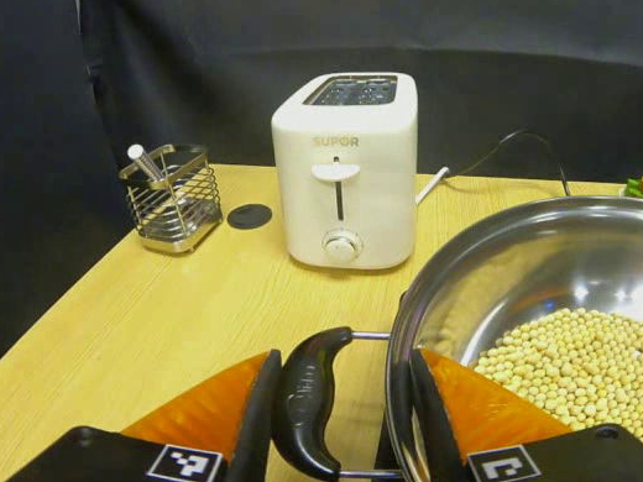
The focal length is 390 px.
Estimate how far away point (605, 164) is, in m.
0.591
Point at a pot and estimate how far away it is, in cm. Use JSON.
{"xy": [615, 255], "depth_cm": 21.5}
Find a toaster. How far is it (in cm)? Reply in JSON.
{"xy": [345, 119], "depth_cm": 31.8}
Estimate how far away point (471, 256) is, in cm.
19.2
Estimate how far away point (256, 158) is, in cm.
67.7
